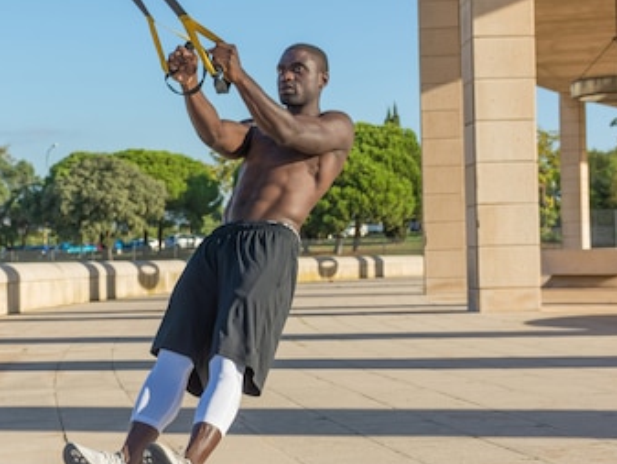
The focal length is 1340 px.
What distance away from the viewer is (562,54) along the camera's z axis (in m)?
39.7

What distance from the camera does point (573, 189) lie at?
46162 millimetres

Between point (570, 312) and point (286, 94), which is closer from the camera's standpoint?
point (286, 94)

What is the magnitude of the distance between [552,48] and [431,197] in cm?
1395

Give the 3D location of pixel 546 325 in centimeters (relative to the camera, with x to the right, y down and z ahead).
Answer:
(283, 111, 1620)

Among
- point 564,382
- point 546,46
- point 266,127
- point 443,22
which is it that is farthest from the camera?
point 546,46

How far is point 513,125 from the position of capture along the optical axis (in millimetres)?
18892

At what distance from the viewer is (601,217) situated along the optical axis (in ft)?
208

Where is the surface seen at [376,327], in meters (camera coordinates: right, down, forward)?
(0.84, 1.18, 16.73)

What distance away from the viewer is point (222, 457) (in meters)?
6.30

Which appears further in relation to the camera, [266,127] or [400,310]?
[400,310]

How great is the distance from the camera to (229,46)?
181 inches

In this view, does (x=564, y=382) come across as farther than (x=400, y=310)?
No

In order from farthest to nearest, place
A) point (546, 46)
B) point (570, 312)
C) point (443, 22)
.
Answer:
point (546, 46) → point (443, 22) → point (570, 312)

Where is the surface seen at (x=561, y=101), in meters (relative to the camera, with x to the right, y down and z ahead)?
(8.76, -4.52, 47.30)

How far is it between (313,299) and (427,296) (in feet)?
7.21

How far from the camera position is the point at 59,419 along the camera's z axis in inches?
311

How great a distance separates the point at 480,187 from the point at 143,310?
692 cm

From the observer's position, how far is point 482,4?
19.0m

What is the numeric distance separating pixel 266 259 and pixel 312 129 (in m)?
0.52

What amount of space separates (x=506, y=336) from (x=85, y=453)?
10.2m

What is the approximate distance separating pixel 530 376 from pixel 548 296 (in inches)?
605

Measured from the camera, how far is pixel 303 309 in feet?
71.9
